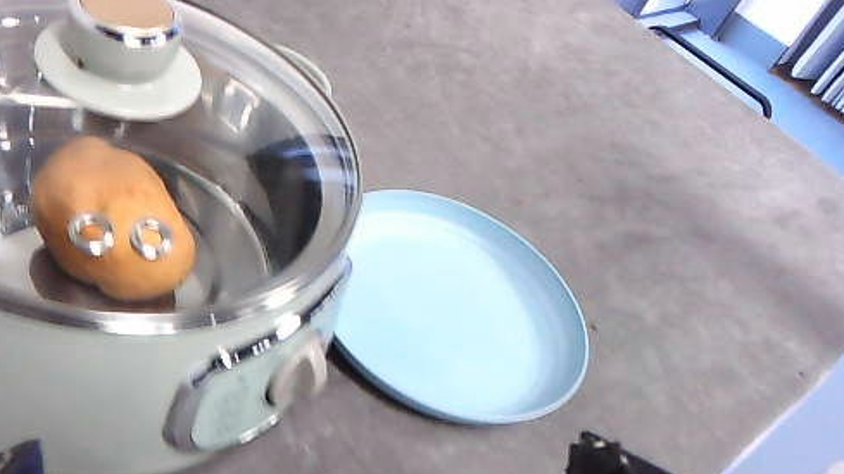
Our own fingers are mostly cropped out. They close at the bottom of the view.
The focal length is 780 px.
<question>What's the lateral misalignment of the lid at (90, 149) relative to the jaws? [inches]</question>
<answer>4.4 inches to the left</answer>
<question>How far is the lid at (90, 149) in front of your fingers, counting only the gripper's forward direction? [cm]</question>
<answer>Approx. 28.4 centimeters</answer>
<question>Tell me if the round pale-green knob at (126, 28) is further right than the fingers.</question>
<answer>Nope</answer>
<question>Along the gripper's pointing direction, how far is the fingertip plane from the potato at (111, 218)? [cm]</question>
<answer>Approx. 24.6 centimeters</answer>
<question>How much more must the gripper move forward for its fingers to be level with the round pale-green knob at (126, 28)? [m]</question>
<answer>Approx. 0.219 meters</answer>
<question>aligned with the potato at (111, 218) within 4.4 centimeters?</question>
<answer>Nope</answer>
